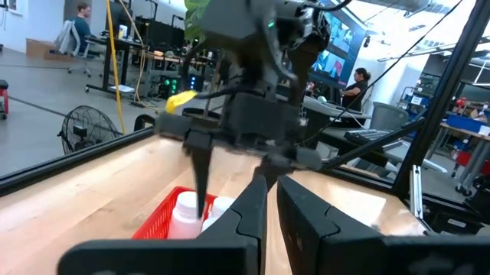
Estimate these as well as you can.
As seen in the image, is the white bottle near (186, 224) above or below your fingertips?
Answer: below
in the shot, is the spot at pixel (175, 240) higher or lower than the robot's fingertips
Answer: lower
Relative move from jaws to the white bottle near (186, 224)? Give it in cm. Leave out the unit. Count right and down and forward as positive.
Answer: -8.2, 13.8, 14.3
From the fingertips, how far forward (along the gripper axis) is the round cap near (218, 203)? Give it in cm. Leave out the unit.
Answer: 17.4
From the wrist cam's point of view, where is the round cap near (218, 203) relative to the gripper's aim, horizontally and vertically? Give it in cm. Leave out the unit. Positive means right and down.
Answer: -4.7, 12.9
